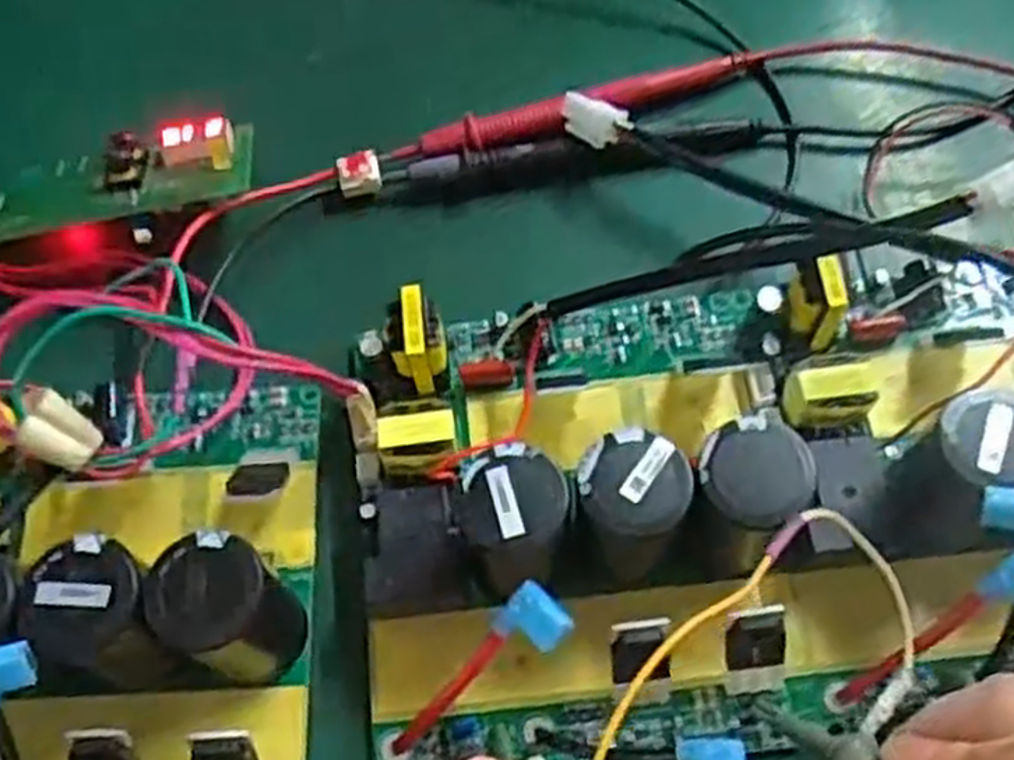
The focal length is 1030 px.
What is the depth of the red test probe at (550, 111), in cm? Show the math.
Opposite edges: (392, 156), (743, 70)
True span: about 12.6 cm
Apparent span = sqrt((743 - 392)^2 + (156 - 70)^2) = 361 px
Distance from the camera = focal length * true span / apparent span = 1030 * 12.6 / 361 = 36.0 cm
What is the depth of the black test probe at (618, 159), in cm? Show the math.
Opposite edges: (414, 183), (787, 128)
True span: about 12.9 cm
Apparent span = sqrt((787 - 414)^2 + (183 - 128)^2) = 377 px
Distance from the camera = focal length * true span / apparent span = 1030 * 12.9 / 377 = 35.2 cm
